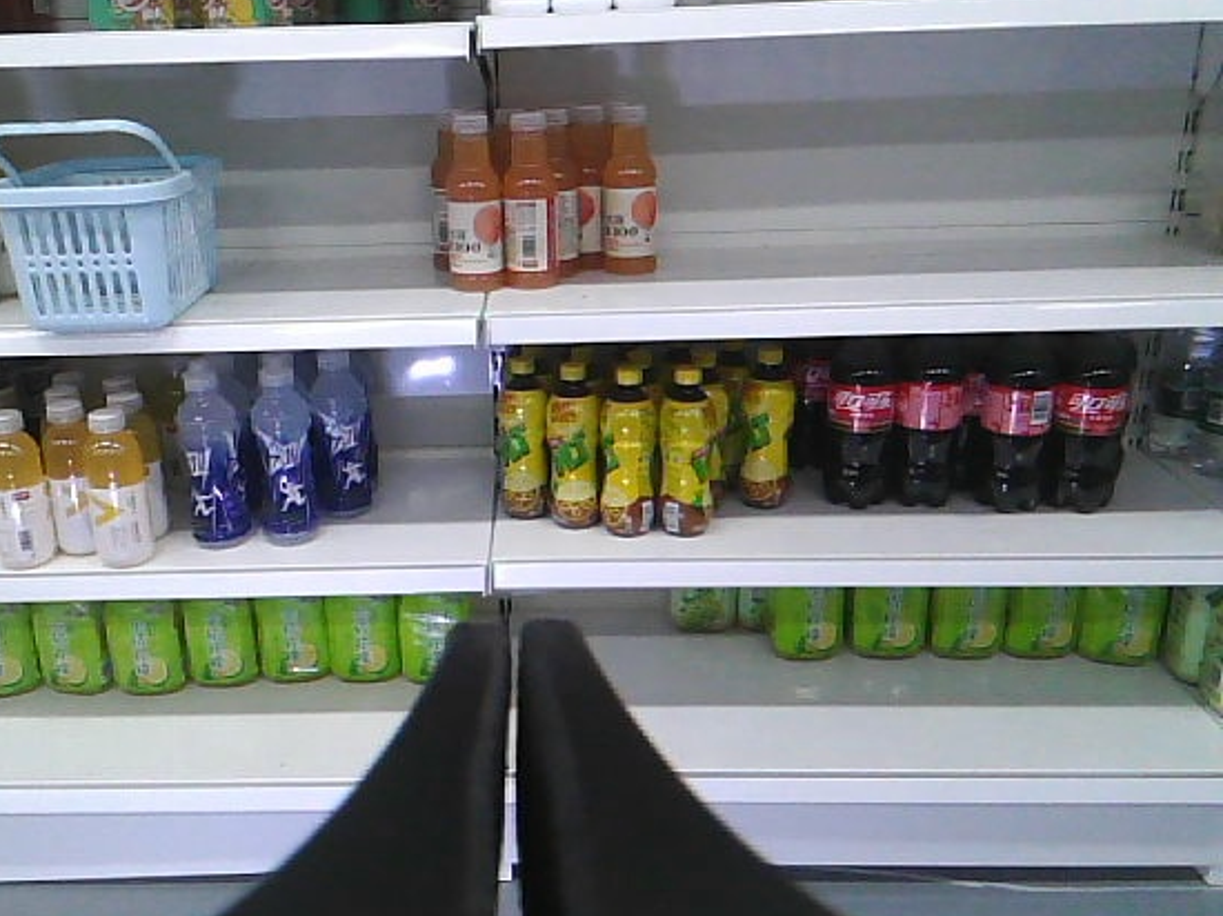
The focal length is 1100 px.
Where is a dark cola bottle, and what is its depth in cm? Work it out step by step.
Pixel: (863, 374)
Endpoints: (828, 420), (892, 425)
Size in the image = sqrt((892 - 828)**2 + (425 - 420)**2) = 64 px
Real size ~ 7.6 cm
Depth = focal length * real size / size in the image = 1100 * 7.6 / 64 = 130.6 cm
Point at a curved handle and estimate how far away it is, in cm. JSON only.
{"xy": [94, 127], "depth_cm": 109.1}
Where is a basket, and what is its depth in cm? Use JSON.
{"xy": [107, 239], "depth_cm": 111.9}
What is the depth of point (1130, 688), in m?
1.433
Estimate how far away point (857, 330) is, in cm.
116.5
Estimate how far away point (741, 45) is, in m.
1.392
